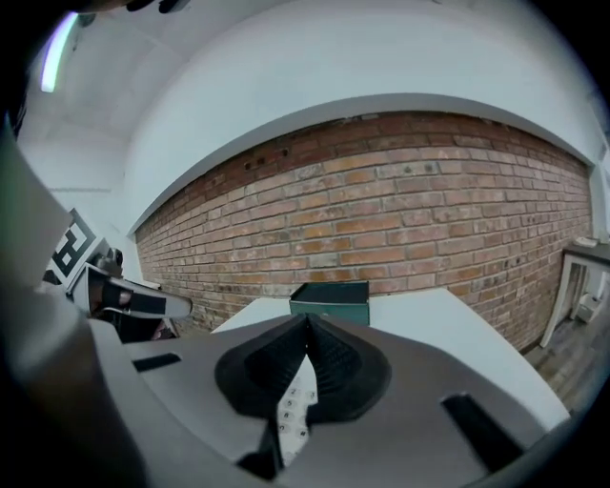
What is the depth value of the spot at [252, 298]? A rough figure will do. 0.68 metres
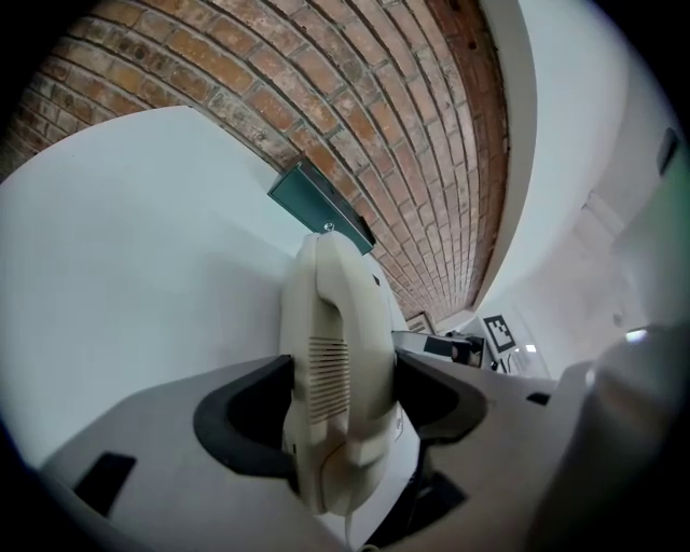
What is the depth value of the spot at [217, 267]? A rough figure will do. 0.12 metres
